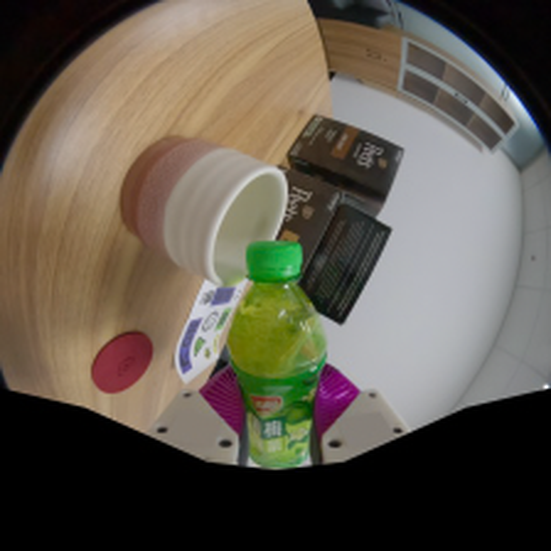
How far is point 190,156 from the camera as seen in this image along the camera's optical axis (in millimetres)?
90

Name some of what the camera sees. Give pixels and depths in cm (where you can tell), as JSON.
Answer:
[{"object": "green plastic bottle", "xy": [274, 357], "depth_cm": 9.2}, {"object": "round wooden table", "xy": [173, 87]}, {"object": "pink round lid", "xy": [116, 367], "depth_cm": 15.1}, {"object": "printed card", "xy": [207, 313], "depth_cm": 29.0}, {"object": "white paper cup", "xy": [217, 207], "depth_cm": 8.2}]

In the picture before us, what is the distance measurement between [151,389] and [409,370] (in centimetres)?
155.1

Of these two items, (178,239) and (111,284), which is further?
(111,284)

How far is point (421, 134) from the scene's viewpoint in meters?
1.039

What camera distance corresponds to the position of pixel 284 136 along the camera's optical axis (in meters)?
0.231

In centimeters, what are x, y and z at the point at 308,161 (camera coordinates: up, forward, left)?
(14.8, 25.1, -4.1)

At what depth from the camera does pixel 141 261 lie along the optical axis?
145 mm

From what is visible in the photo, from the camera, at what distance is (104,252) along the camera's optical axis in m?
0.108

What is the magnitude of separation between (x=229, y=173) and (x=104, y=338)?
0.542ft

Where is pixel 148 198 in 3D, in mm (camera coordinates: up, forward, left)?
(39, 90, 65)

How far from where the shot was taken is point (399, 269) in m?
1.184

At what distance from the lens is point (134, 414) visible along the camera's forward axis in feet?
0.666

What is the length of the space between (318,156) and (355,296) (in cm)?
18.3

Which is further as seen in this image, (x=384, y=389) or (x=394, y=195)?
(x=384, y=389)

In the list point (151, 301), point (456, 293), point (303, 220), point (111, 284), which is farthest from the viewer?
point (456, 293)

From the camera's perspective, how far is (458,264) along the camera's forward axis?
40.75 inches

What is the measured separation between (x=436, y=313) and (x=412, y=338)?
0.238m
